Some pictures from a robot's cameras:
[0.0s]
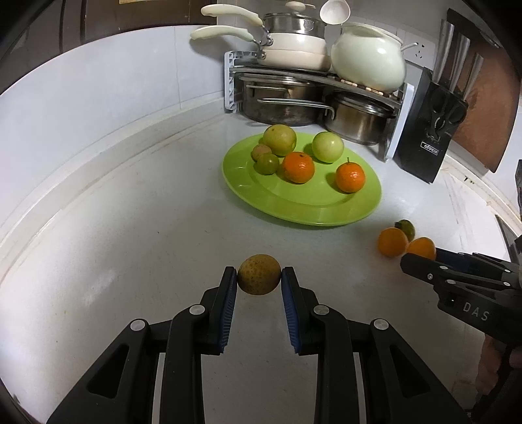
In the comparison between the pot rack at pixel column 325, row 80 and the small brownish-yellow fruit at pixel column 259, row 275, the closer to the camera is the small brownish-yellow fruit.
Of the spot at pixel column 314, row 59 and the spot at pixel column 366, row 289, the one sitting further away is the spot at pixel column 314, row 59.
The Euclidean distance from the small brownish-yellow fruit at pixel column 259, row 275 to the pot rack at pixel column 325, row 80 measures 36.0 cm.
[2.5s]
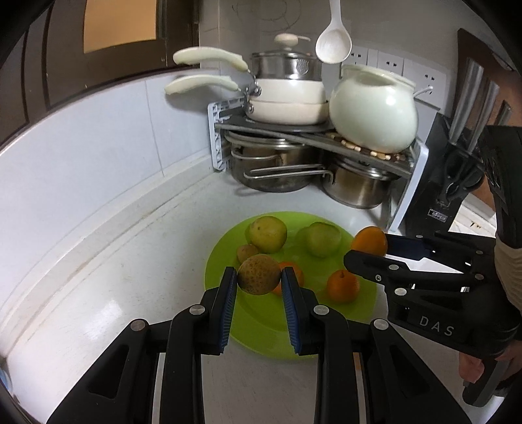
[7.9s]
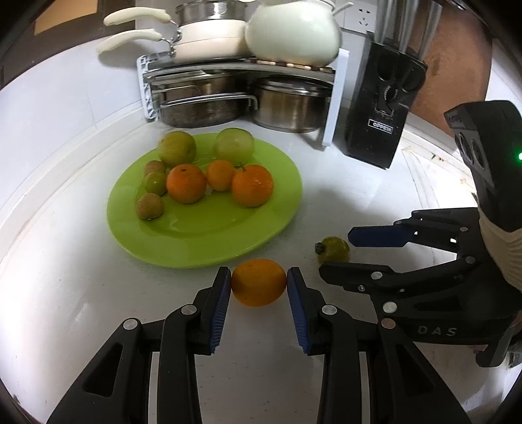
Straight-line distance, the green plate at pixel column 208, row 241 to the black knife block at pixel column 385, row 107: 30.4 cm.
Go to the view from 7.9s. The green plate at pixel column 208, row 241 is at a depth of 16.1 cm.
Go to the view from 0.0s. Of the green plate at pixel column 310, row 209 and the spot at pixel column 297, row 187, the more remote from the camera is the spot at pixel column 297, row 187.
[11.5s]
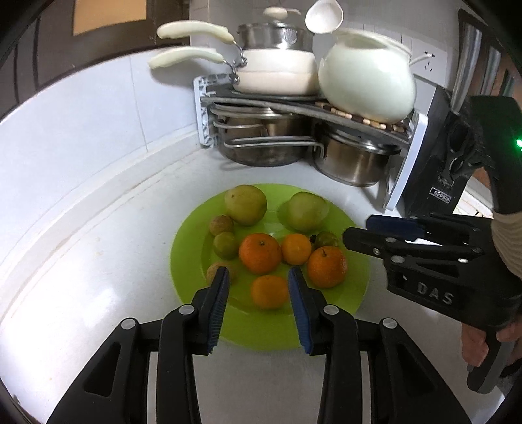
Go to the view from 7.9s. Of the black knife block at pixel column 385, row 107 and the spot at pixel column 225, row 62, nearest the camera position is the black knife block at pixel column 385, row 107.
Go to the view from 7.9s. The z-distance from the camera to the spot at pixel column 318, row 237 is 18.5 cm.
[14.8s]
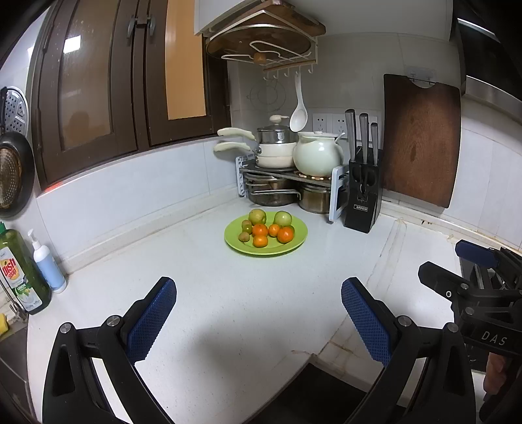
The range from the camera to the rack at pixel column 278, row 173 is 63.9 cm.
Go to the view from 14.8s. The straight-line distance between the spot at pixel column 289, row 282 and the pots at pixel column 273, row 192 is 35.2 cm.
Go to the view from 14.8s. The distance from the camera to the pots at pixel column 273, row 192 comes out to 65.9 cm.
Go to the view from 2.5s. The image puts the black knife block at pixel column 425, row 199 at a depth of 25.0 cm.
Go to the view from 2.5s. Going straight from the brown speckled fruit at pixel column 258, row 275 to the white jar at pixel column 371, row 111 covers 25.9 cm.
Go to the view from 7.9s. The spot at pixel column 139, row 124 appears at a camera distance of 36.5 cm.
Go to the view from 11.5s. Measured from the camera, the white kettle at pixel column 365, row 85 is 18.1 cm away.
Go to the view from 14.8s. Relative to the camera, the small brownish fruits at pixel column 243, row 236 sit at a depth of 50.6 cm.
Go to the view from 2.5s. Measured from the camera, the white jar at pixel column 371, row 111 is 21.2 cm away.
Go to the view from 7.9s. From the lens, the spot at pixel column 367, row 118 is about 24.6 cm away.
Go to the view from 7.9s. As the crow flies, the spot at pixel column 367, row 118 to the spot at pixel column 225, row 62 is 25.0 cm.
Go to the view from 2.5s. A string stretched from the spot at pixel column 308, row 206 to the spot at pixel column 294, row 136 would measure 13.4 cm.
